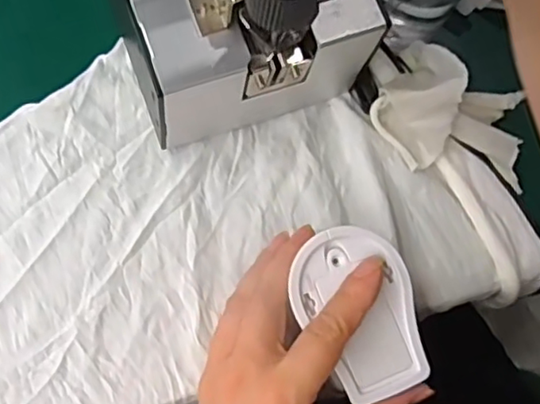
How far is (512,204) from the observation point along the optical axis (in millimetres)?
391

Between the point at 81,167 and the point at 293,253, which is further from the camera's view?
the point at 81,167

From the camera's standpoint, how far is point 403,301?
0.323 m

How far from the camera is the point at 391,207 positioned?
1.261 ft

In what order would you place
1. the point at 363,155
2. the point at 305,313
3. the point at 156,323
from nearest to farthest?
the point at 305,313 < the point at 156,323 < the point at 363,155

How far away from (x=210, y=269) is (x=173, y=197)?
5.0 centimetres

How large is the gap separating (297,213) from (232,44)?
0.365 feet

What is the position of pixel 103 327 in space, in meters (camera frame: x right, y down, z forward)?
(-0.096, 0.073, 0.343)

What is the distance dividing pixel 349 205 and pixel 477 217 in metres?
0.075

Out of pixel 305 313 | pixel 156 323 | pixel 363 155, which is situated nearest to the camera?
pixel 305 313

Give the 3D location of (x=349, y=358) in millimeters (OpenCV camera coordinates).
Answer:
(41, 80, 315)

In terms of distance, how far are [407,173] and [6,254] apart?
248mm

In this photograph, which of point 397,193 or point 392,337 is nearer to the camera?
point 392,337

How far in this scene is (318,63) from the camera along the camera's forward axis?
0.389 meters

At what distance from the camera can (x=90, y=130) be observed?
376 mm

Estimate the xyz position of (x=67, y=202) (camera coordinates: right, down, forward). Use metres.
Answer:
(-0.122, 0.000, 0.358)

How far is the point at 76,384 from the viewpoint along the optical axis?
1.092ft

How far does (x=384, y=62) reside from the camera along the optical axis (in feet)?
1.299

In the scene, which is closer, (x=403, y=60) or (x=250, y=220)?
(x=250, y=220)

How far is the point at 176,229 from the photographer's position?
1.197 ft

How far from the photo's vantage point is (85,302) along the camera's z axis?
34.5 cm

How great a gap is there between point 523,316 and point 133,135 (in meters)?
0.726

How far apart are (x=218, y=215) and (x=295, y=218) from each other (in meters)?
0.047
